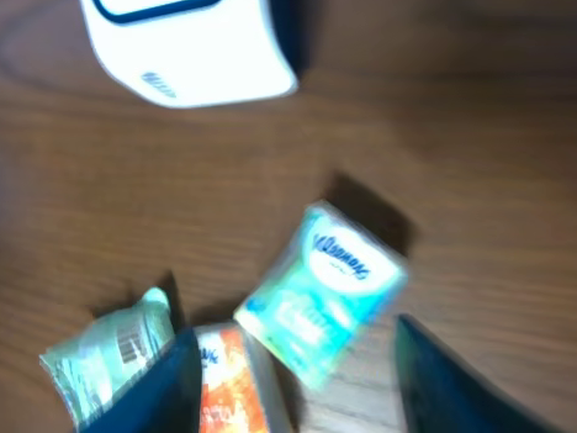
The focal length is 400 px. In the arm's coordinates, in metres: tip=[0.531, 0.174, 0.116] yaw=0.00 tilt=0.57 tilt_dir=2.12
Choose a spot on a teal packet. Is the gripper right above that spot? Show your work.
Teal packet: pixel (337, 276)
Going straight down, the gripper lands at: (349, 297)
Error right in the image ≈ -0.005 m
Error up in the image ≈ 0.008 m
Image right, in the arm's axes = (cos(yaw), sin(yaw)) = (cos(0.00), sin(0.00)) = (1.000, 0.000)
Image up, in the arm's axes = (-sin(yaw), cos(yaw)) = (0.000, 1.000)
Move = error right * image right + error up * image up = -0.005 * (1.000, 0.000) + 0.008 * (0.000, 1.000) = (-0.005, 0.008) m
New position = tip + move = (0.531, 0.174) + (-0.005, 0.008) = (0.526, 0.182) m
Distance to move = sqrt((-0.005)^2 + 0.008^2) = 0.009 m
Lined up (within 0.02 m)? 0.009 < 0.02, so yes
